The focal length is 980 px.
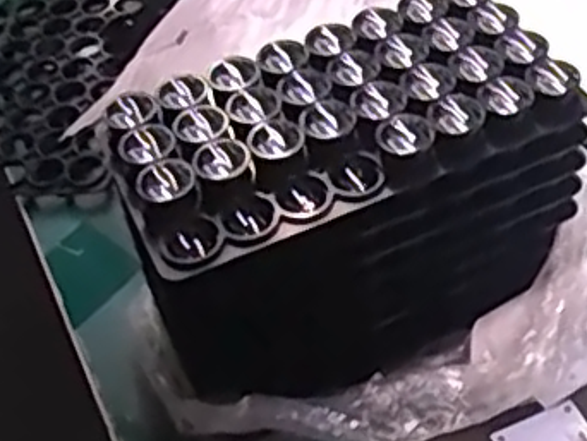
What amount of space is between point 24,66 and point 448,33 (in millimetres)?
332

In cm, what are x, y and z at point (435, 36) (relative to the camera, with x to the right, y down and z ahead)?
(6.2, -8.1, 42.7)

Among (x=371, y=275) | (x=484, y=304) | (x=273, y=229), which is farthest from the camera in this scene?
(x=484, y=304)

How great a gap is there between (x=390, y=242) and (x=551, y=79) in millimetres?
95

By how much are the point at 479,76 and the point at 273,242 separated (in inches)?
4.54

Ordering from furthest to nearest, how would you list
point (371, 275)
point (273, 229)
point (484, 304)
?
point (484, 304)
point (371, 275)
point (273, 229)

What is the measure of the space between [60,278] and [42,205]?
0.056 meters

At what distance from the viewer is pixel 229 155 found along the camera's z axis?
39.4 cm

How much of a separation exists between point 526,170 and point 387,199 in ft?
0.232

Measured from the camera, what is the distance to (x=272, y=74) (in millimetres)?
425

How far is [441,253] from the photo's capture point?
1.438 feet

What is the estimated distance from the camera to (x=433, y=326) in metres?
0.470

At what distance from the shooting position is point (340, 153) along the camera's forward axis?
0.401 m

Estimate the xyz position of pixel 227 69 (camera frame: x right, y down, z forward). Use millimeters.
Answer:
(-28, -64, 419)

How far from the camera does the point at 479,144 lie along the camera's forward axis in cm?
39.7

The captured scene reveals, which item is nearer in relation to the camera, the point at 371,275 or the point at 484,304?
the point at 371,275

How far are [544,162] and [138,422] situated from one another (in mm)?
231

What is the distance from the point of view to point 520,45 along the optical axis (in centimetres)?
41.4

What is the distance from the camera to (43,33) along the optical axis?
0.675 metres

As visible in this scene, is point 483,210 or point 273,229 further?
point 483,210

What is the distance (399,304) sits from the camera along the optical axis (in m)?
0.450

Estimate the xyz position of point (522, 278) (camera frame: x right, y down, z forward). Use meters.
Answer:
(0.110, 0.028, 0.469)
